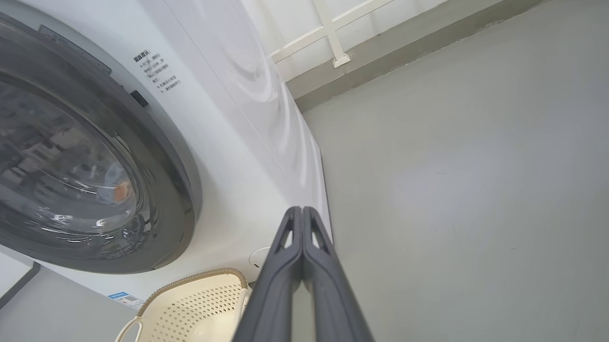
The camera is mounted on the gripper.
Prompt: Which of the point at (560,41) or the point at (223,13) is the shorter distance from the camera? Format: JSON
Response: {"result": "point at (223,13)"}

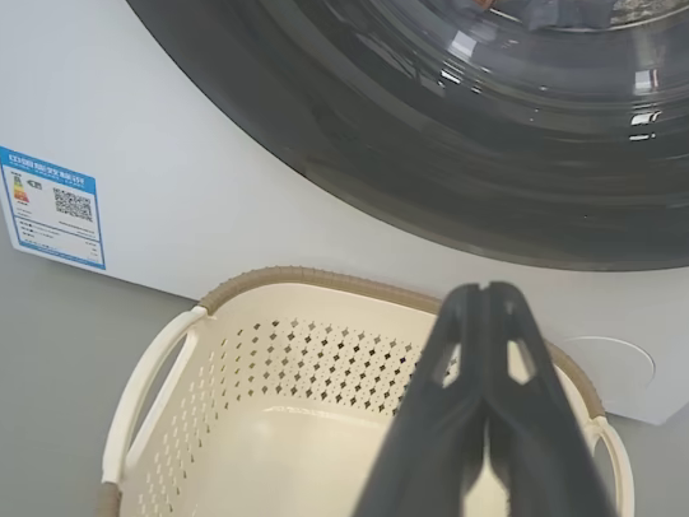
Prompt: Which of the point at (473,247) or the point at (387,237) is the shorter distance from the camera? Format: JSON
Response: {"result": "point at (473,247)"}

